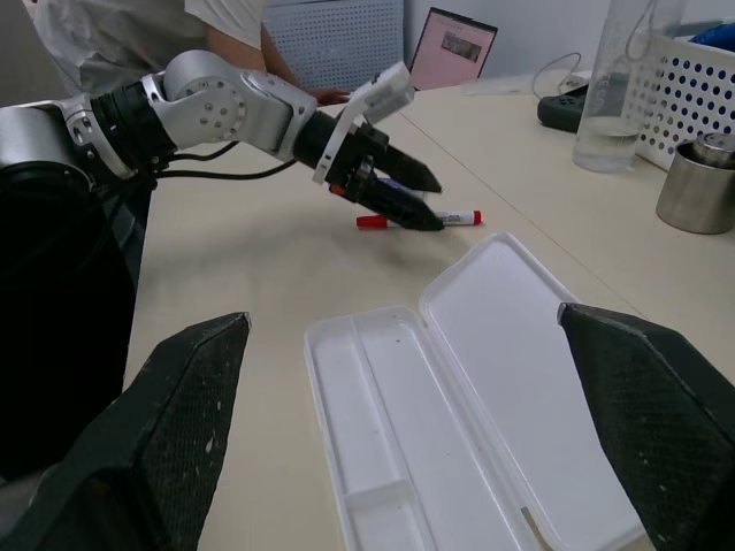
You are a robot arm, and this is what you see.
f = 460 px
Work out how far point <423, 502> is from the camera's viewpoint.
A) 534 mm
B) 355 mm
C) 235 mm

C

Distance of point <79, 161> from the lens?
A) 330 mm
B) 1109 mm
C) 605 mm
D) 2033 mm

A

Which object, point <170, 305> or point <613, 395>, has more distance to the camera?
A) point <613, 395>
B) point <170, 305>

B

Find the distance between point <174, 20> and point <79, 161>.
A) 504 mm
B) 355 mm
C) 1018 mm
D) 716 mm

D

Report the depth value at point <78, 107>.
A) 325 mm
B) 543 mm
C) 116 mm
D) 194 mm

A

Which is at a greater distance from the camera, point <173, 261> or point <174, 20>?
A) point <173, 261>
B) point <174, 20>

B

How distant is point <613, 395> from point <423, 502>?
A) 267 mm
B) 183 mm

B

